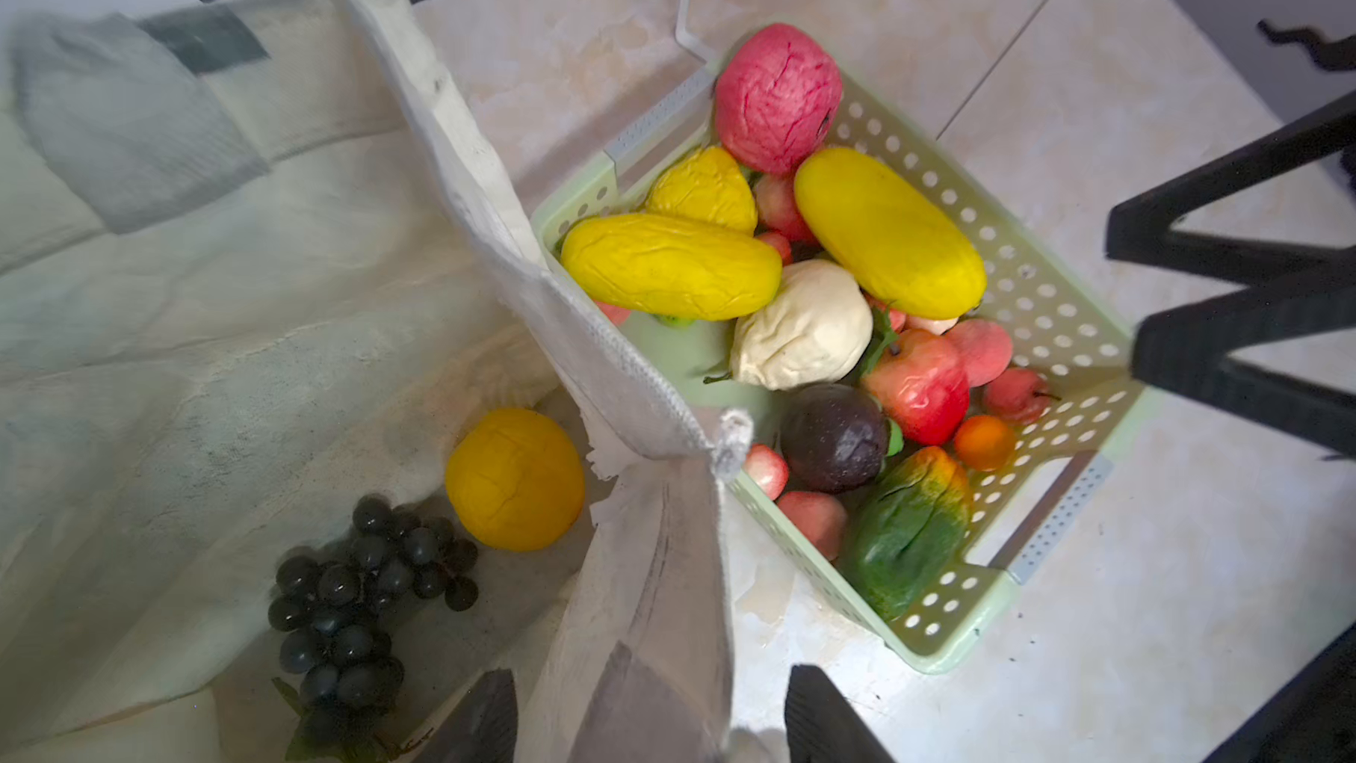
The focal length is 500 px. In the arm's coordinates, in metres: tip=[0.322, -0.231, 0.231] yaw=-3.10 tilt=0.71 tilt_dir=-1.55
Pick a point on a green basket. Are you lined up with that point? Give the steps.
Green basket: at (1069, 338)
Spot straight below the gripper: (634, 595)
Error right in the picture: about 0.254 m
Error up in the picture: about 0.137 m
Picture right, in the arm's axes = (cos(yaw), sin(yaw)) = (cos(-3.10), sin(-3.10)) = (-0.999, -0.042)
Picture up, in the arm's axes = (-sin(yaw), cos(yaw)) = (0.042, -0.999)
Move = error right * picture right + error up * picture up = 0.254 * (-0.999, -0.042) + 0.137 * (0.042, -0.999) = (-0.248, -0.148) m
Goal = tip + move = (0.322, -0.231) + (-0.248, -0.148) = (0.074, -0.379) m
Length of the move = sqrt((-0.248)^2 + (-0.148)^2) = 0.289 m
Lined up (within 0.02 m)? 0.289 >= 0.02, so no
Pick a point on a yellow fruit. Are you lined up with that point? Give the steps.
Yellow fruit: at (512, 471)
Spot straight below the gripper: (634, 595)
Error right in the picture: about -0.062 m
Error up in the picture: about 0.062 m
Picture right, in the arm's axes = (cos(yaw), sin(yaw)) = (cos(-3.10), sin(-3.10)) = (-0.999, -0.042)
Picture up, in the arm's axes = (-sin(yaw), cos(yaw)) = (0.042, -0.999)
Move = error right * picture right + error up * picture up = -0.062 * (-0.999, -0.042) + 0.062 * (0.042, -0.999) = (0.065, -0.059) m
Goal = tip + move = (0.322, -0.231) + (0.065, -0.059) = (0.387, -0.290) m
Length of the move = sqrt(0.065^2 + (-0.059)^2) = 0.088 m
Lined up (within 0.02 m)? 0.088 >= 0.02, so no
